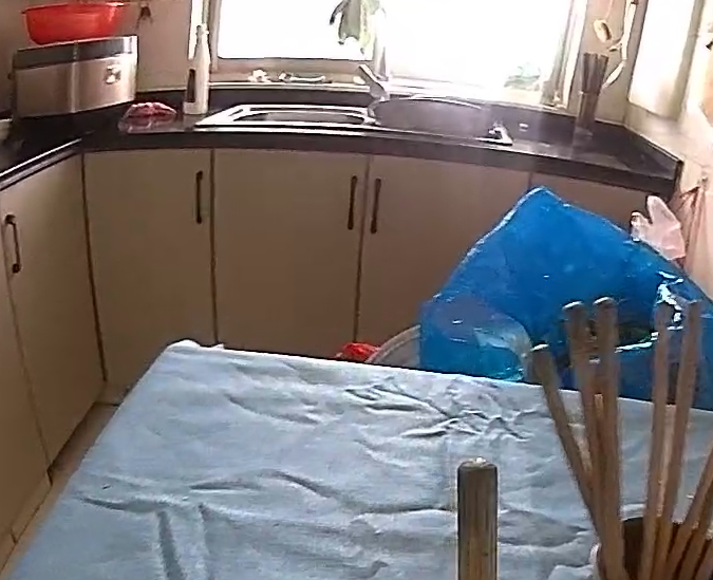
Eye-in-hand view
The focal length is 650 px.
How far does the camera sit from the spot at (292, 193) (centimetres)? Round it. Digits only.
151
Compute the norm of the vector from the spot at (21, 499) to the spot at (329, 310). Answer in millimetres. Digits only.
877
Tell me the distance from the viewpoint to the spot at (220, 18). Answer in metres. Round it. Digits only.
2.00
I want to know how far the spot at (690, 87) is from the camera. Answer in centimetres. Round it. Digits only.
134
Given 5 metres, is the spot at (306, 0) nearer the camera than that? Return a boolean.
True
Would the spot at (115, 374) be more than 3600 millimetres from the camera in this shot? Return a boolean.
False
